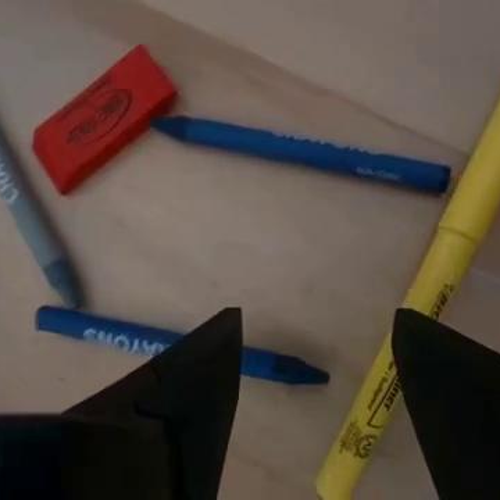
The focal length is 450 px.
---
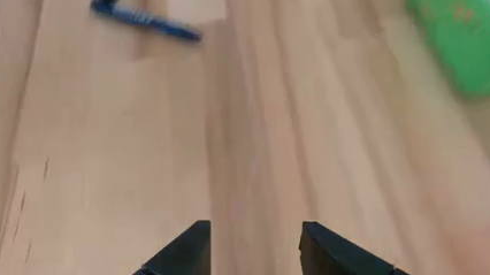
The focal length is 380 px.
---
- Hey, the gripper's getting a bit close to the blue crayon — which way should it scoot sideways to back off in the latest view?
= right
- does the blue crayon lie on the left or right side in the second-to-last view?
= right
